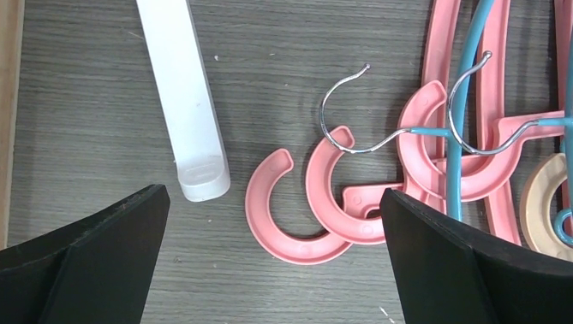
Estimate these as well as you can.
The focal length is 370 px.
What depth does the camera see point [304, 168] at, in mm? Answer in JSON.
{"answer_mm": 245}
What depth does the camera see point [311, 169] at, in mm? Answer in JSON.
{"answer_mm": 236}
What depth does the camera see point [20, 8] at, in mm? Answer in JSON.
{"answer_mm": 227}
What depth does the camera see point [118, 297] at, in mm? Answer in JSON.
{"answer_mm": 106}
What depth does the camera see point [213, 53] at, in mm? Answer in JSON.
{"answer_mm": 238}
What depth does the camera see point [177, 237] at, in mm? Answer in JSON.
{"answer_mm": 243}
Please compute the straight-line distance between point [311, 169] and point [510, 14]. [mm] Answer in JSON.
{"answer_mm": 170}
